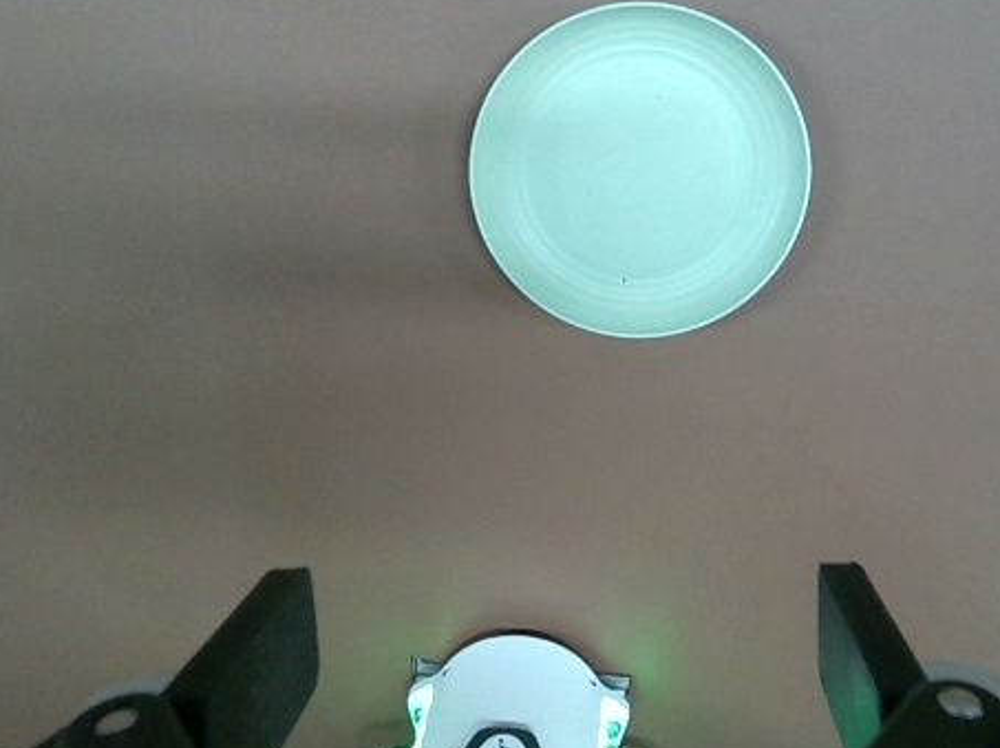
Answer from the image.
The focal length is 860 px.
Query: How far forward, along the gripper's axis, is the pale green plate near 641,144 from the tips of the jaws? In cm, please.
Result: Ignoring sideways offset, the pale green plate near 641,144 is ahead of the fingertips along the gripper's pointing direction by 42.6 cm.
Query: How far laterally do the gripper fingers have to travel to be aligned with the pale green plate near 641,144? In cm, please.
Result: Taken left-right from the claw, the pale green plate near 641,144 is located 2.7 cm to the right.
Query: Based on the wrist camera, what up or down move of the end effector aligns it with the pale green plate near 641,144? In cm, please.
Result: Seen from the wrist camera, the pale green plate near 641,144 sits off the gripper axis vertically, at 9.6 cm up.
